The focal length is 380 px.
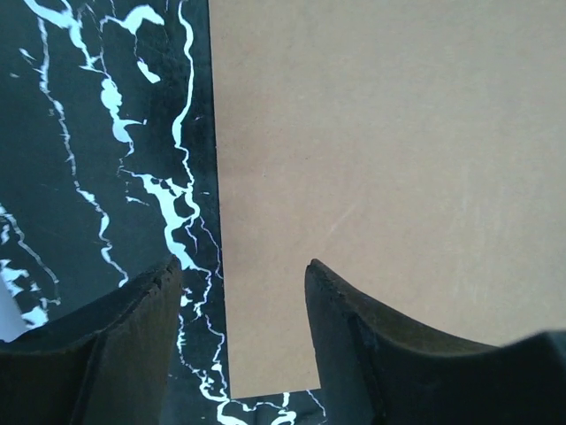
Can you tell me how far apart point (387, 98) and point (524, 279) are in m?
0.18

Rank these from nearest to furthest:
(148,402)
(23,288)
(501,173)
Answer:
(148,402)
(23,288)
(501,173)

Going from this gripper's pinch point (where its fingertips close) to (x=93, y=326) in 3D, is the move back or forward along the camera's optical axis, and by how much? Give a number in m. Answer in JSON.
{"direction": "back", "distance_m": 0.073}

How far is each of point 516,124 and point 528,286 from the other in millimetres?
131

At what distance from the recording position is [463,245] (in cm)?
24.3

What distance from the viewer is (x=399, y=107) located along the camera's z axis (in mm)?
186

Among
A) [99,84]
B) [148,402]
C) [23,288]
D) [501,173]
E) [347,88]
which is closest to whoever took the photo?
[148,402]

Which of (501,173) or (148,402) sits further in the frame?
(501,173)

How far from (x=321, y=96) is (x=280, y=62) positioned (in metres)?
0.02

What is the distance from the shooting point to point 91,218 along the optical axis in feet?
0.61

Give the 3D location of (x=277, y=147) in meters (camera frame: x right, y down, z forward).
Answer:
(-0.003, -0.031, 0.184)

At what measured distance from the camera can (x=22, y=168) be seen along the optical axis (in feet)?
0.54

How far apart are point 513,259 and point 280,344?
0.16 m

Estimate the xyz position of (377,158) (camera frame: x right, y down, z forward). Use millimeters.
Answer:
(47, -27, 198)

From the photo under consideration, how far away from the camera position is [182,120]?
0.17 meters

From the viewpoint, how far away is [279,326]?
0.25m

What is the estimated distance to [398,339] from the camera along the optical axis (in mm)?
72

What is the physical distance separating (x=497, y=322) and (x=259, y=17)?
27.0cm

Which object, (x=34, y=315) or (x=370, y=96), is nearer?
(x=370, y=96)

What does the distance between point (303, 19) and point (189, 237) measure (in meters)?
0.12

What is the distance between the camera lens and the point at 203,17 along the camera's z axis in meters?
0.15

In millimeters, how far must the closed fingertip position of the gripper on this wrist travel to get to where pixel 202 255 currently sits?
69

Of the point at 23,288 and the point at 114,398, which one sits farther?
the point at 23,288

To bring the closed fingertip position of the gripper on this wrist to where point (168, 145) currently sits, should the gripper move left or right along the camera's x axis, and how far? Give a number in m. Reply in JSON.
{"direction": "left", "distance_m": 0.037}

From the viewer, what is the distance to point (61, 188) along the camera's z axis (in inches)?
6.82

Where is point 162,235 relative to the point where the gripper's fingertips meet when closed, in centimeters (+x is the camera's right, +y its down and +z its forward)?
(-4.8, -0.7, 5.0)

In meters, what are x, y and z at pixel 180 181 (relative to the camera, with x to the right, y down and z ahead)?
(-0.050, -0.015, 0.185)
